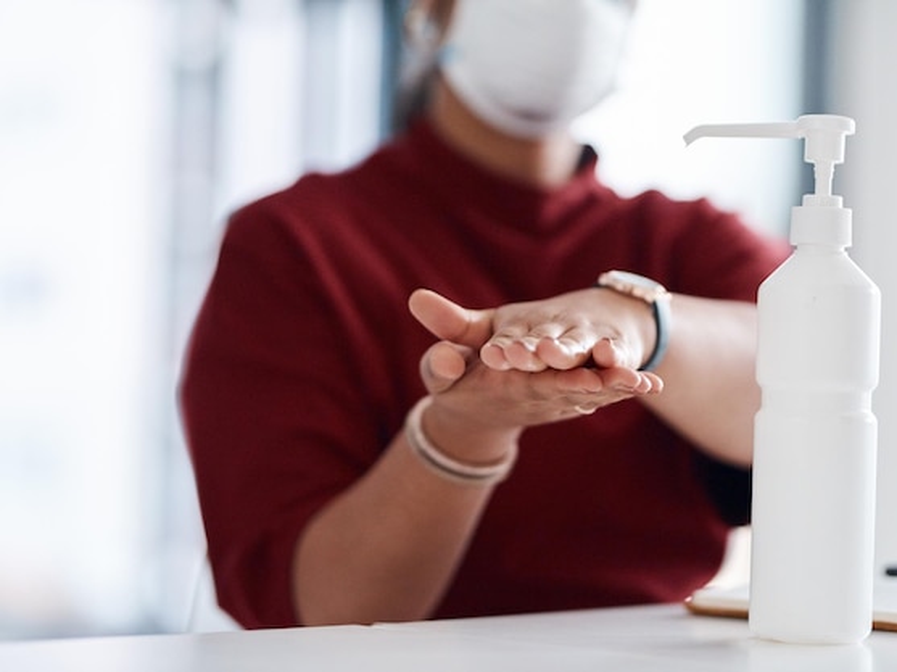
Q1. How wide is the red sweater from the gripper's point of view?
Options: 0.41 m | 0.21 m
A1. 0.41 m

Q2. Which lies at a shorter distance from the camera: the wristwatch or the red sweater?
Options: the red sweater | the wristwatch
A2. the wristwatch

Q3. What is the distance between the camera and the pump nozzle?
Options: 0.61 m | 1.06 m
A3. 1.06 m

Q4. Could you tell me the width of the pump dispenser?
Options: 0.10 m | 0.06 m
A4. 0.06 m

